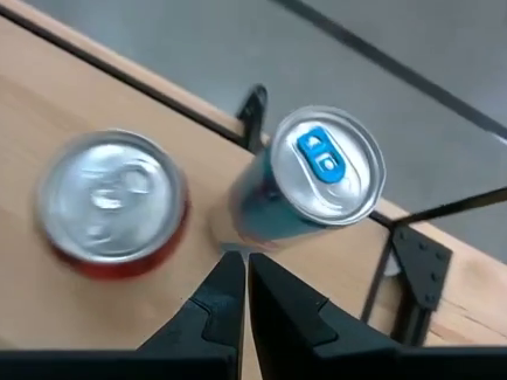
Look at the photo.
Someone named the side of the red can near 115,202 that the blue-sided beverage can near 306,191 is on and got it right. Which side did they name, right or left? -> Right.
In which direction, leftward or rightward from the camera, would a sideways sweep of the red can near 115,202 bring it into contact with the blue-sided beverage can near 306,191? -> Rightward.
